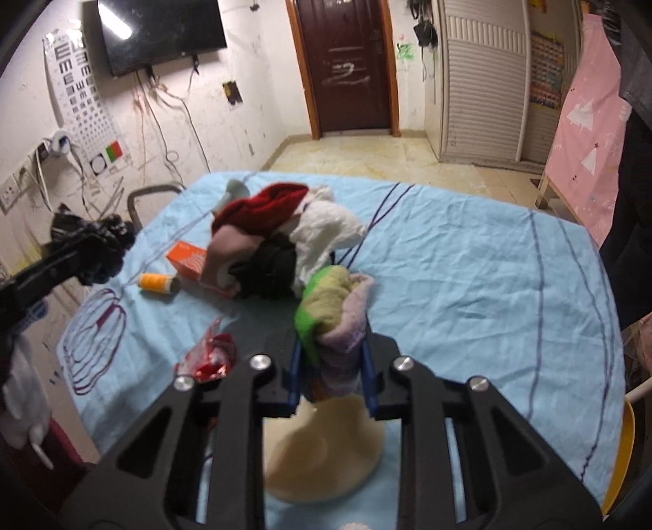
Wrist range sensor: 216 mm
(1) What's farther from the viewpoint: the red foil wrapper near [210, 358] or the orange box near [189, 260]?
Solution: the orange box
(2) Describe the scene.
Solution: A dark gripper holds a bundle of green and pinkish fabric over a surface covered with a light blue cloth. A pile of cloth items, a small box, a crumpled wrapper and a beige dish are also on it. Behind are a brown door, a wall-mounted screen and a tiled floor.
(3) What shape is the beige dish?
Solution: The beige dish is round.
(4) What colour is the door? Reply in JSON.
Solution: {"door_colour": "brown"}
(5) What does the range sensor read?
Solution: 216 mm
